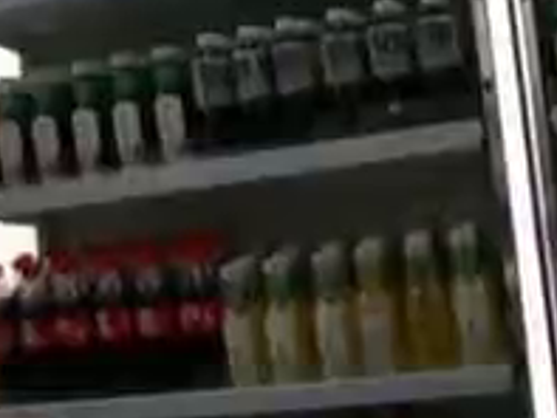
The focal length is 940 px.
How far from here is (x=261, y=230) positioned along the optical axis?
5.804ft

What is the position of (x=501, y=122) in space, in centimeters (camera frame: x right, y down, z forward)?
(29.0, -11.0, 122.2)

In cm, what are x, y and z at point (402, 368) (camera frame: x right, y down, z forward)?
(18.7, 24.1, 139.5)

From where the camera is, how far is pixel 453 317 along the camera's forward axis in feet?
4.510

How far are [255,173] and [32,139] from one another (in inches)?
15.58

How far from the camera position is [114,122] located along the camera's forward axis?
1.544 meters

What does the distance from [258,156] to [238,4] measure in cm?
34.8

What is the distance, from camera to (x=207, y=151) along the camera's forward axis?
5.029ft

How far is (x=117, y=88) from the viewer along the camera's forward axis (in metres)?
1.556

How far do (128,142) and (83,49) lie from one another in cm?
34.9

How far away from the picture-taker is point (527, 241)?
47.79 inches

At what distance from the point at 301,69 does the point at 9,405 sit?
72.5 centimetres

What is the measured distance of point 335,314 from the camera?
4.639ft

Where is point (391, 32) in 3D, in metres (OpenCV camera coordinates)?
(0.172, -0.265, 1.441)

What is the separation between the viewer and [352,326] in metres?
1.414

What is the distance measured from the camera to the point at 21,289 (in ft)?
5.133

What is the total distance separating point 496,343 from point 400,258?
19.5cm
